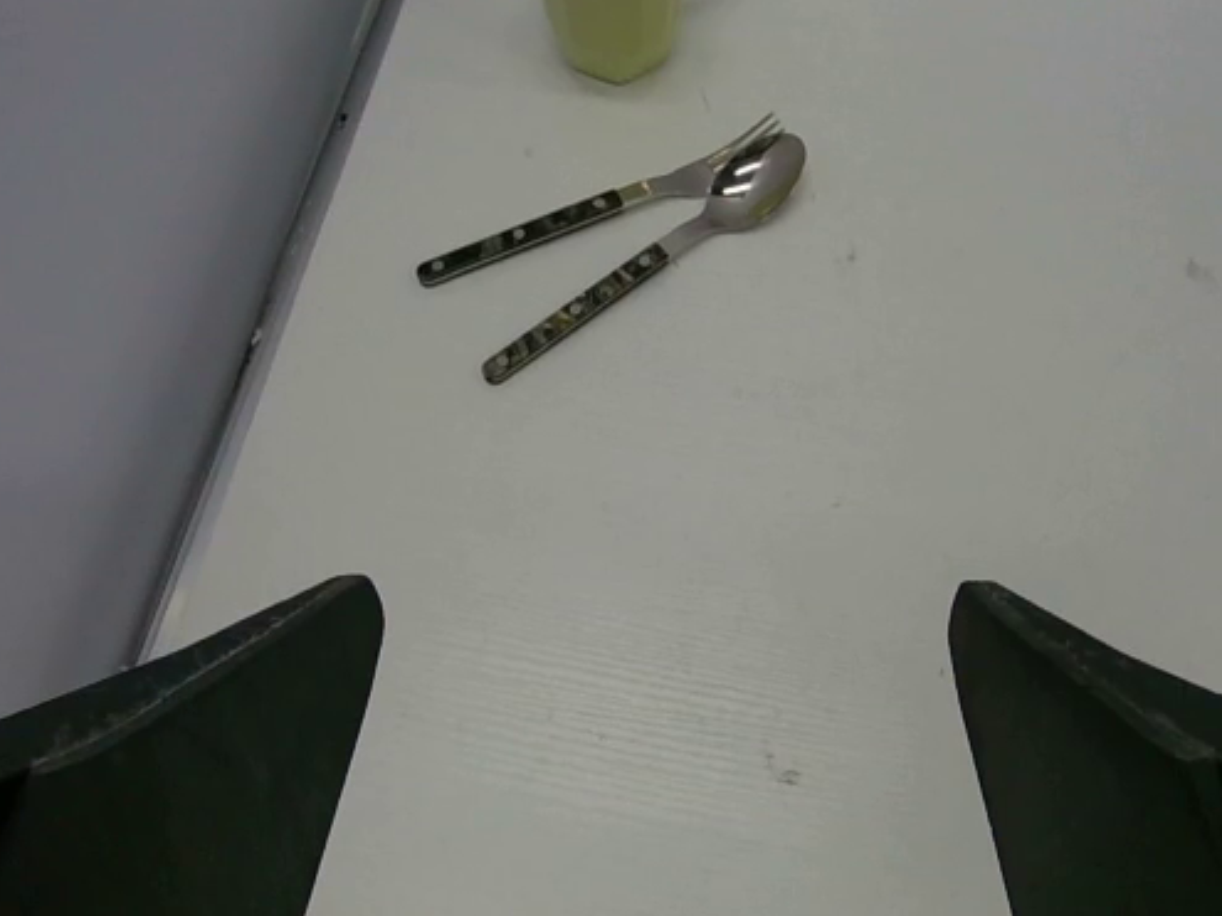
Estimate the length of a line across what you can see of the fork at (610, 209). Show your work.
True size ≈ 17.6 cm
Endpoints: (432, 286), (727, 159)
Size in pixels = √((727 - 432)² + (286 - 159)²) = 321 px
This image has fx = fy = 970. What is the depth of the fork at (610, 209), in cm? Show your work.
Depth = focal length · true size / size in pixels = 970 · 17.6 / 321 = 53.2 cm
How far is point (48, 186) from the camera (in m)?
0.372
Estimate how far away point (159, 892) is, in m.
0.089
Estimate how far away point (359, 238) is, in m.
0.516
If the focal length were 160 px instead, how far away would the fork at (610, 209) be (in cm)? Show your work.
Depth = focal length · true size / size in pixels = 160 · 17.6 / 321 = 8.8 cm
